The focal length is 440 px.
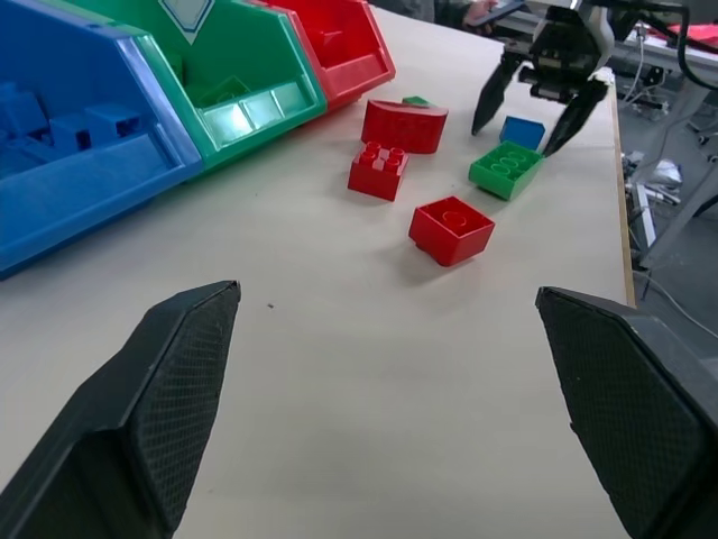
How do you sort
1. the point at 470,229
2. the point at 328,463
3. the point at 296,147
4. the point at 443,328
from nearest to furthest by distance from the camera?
the point at 328,463 → the point at 443,328 → the point at 470,229 → the point at 296,147

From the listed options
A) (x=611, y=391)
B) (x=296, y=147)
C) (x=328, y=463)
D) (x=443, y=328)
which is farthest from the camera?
(x=296, y=147)

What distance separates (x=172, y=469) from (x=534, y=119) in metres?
0.46

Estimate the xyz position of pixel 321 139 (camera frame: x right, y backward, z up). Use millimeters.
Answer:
(-26, -327, 98)

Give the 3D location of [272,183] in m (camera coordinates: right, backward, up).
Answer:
(-0.052, -0.270, 0.054)

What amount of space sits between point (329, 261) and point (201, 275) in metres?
0.06

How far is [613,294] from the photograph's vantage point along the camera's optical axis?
0.23 metres

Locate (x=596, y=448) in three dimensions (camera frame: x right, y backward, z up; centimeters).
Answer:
(4.2, -7.7, -3.1)

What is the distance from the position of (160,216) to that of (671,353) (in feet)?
0.74

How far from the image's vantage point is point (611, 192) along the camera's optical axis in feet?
1.09

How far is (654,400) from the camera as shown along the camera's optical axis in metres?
0.06

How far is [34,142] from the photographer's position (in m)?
0.23

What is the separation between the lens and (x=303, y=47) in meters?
0.29

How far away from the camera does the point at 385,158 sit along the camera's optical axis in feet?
0.92

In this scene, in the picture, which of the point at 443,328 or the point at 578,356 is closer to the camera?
the point at 578,356

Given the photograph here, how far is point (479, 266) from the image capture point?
9.28 inches

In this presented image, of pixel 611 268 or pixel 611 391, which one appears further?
pixel 611 268

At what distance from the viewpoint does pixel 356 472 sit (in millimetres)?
138

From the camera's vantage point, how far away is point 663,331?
71 millimetres

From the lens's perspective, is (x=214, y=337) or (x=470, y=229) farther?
(x=470, y=229)

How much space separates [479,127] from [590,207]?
4.75 inches

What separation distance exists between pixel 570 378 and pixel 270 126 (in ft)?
0.74
